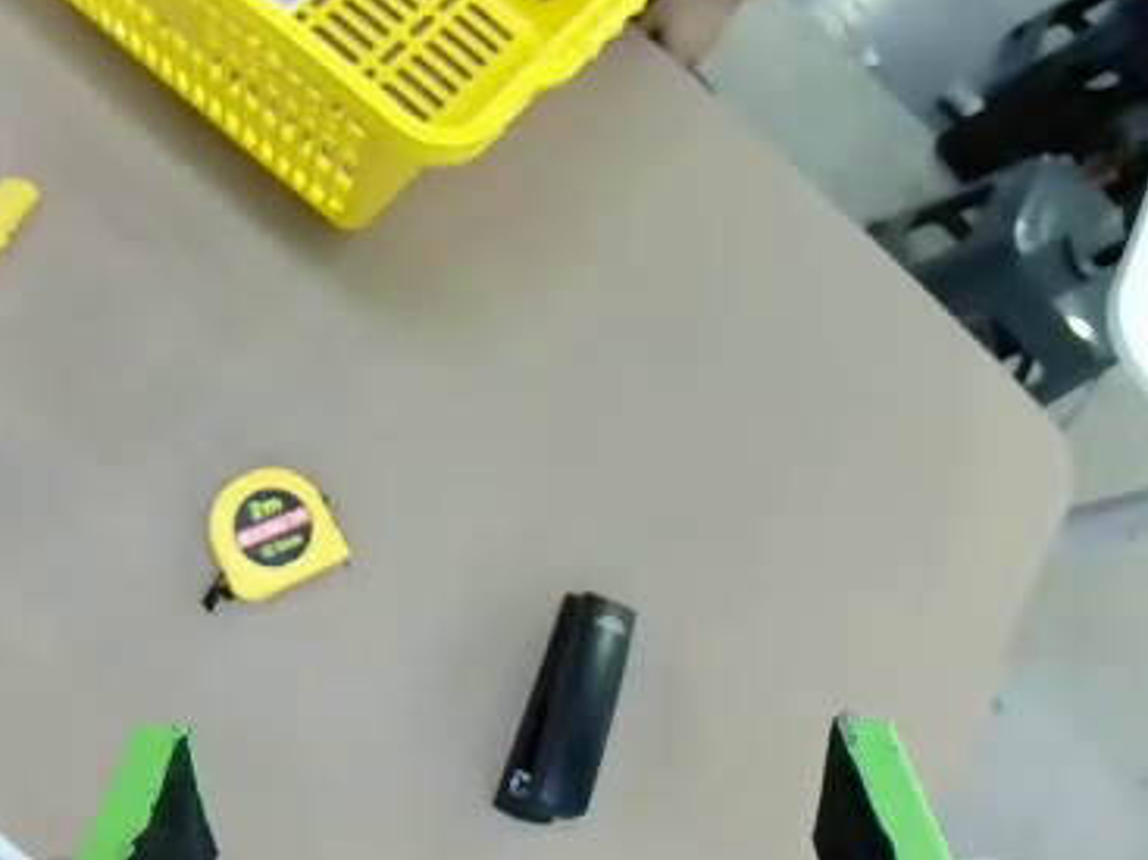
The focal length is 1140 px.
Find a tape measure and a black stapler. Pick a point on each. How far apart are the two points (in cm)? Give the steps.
Tape measure: at (270, 530), depth ≈ 53.7 cm
Black stapler: at (564, 733), depth ≈ 53.5 cm
Offset in the image plane ≈ 17.3 cm
Depth offset = 53.7 - 53.5 = 0.2 cm
Total distance = √(offset in the image plane² + depth offset²) = √(17.3² + 0.2²) = 17.3 cm
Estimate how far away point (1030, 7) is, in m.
2.23
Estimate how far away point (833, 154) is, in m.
1.90
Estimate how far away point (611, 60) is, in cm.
68.9
